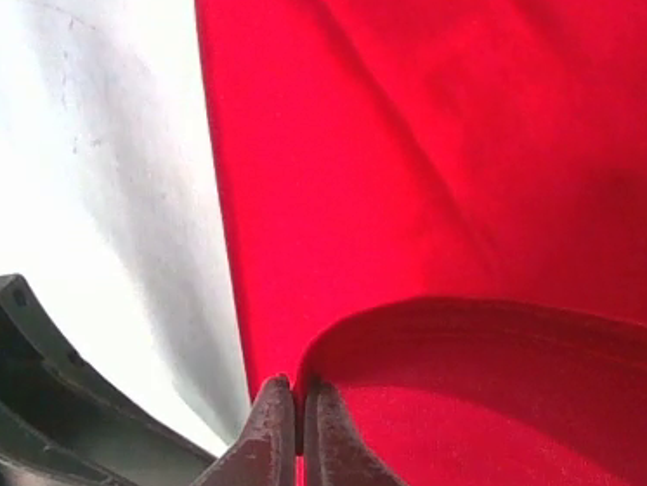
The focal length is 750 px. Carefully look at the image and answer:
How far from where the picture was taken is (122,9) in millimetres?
260

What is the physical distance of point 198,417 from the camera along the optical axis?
325 mm

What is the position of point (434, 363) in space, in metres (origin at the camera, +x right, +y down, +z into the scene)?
(0.025, 0.028, 0.171)

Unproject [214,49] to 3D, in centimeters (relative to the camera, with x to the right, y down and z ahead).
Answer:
(-2.8, -4.9, 19.6)

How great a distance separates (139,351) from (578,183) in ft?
0.914

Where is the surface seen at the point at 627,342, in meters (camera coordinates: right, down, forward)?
(0.054, 0.018, 0.132)

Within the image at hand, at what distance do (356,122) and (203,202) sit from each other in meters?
0.098

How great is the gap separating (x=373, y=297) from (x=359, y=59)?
0.183 ft

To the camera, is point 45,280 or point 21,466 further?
point 45,280

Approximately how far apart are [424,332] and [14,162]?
0.351 m

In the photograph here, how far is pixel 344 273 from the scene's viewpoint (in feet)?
0.621

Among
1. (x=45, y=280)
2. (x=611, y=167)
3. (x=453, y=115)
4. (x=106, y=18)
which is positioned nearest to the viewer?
(x=611, y=167)

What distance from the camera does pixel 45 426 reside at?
276 millimetres

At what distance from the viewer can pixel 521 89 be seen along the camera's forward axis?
0.133 metres

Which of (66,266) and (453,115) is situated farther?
(66,266)

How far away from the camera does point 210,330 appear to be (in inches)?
11.13

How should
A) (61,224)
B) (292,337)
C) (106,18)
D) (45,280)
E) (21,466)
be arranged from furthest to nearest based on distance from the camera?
(45,280) → (61,224) → (106,18) → (21,466) → (292,337)

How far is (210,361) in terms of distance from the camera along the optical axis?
0.295 meters

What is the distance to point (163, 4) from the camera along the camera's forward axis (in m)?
0.235

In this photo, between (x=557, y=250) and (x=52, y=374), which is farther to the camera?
(x=52, y=374)

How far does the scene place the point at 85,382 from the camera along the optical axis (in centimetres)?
28.3

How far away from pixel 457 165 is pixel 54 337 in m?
0.197
